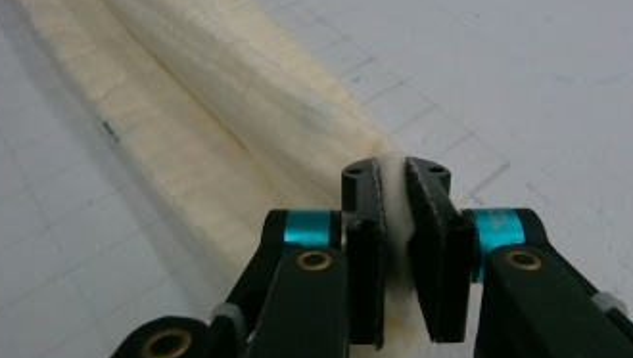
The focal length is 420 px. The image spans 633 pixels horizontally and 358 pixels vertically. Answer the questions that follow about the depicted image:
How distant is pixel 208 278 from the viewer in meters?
0.127

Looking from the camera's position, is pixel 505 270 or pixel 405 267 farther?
pixel 405 267

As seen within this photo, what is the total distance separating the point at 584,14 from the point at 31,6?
0.921 ft

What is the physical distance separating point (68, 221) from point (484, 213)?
0.419 feet

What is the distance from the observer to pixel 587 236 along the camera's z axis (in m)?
0.137

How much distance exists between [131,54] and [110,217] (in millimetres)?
77

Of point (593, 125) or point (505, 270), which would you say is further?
point (593, 125)

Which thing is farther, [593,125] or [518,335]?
[593,125]

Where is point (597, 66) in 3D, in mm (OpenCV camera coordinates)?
(137, -55, 193)

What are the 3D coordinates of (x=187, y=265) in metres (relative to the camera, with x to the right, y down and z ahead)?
(-0.039, 0.026, 0.130)

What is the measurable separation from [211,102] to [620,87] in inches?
7.18

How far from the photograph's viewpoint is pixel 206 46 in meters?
0.158

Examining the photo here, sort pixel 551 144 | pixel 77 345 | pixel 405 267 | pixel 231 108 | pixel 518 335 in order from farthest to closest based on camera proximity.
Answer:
pixel 551 144
pixel 231 108
pixel 77 345
pixel 405 267
pixel 518 335

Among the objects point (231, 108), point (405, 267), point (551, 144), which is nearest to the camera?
point (405, 267)

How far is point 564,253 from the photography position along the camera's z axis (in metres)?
0.133

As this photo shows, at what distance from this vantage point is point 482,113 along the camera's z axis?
0.171m

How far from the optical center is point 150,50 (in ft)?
0.582

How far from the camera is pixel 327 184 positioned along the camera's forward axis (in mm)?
122

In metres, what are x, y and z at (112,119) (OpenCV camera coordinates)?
(-0.075, -0.022, 0.160)

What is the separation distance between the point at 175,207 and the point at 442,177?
8.1 centimetres

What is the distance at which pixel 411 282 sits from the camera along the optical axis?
0.091 m

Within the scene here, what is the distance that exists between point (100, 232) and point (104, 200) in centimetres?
1.2

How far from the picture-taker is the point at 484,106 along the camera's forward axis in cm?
17.5
